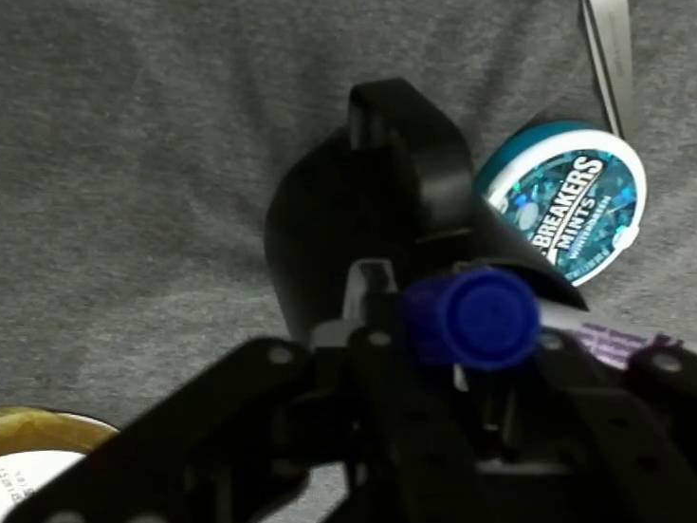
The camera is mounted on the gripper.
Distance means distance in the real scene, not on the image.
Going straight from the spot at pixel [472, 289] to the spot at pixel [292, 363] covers 0.04 m.
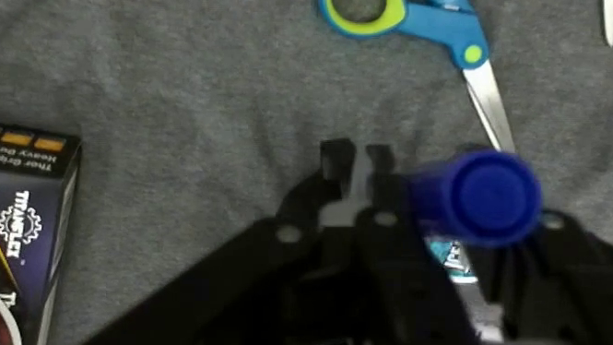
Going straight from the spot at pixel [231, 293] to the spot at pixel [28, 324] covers 0.30 m.
